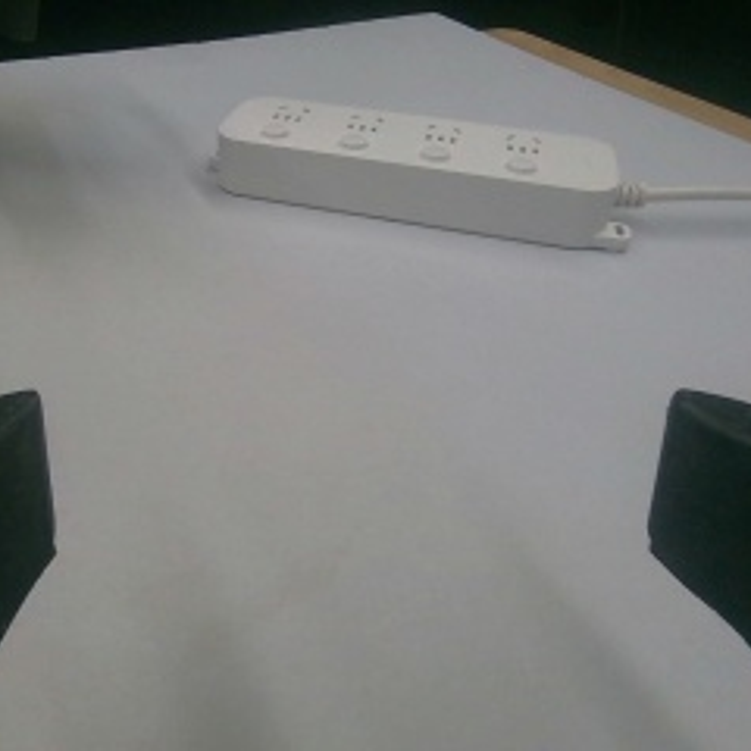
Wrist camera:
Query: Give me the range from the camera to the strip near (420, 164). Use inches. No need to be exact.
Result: 13
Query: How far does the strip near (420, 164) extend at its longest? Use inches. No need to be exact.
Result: 8
